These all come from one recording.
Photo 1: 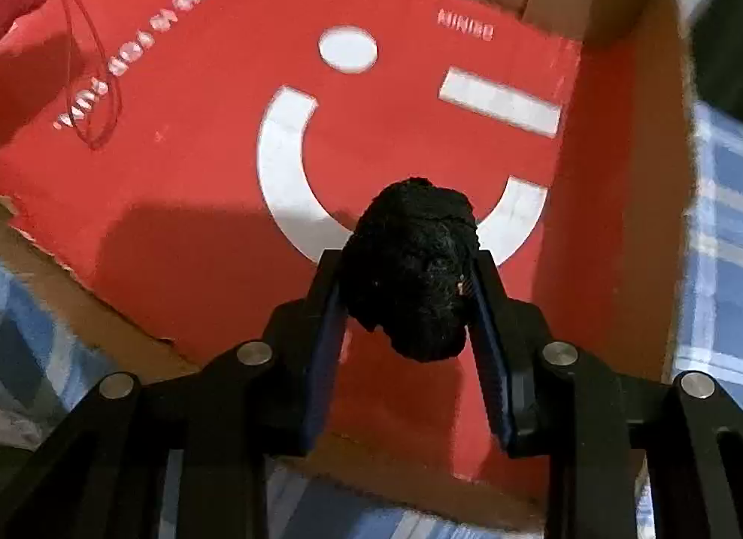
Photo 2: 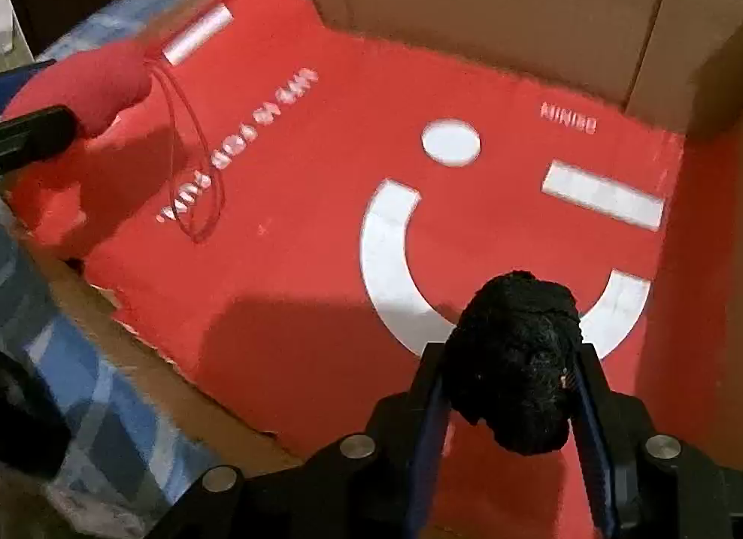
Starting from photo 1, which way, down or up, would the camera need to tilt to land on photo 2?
up
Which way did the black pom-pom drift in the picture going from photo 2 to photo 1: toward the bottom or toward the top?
toward the top
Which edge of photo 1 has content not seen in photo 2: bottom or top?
bottom
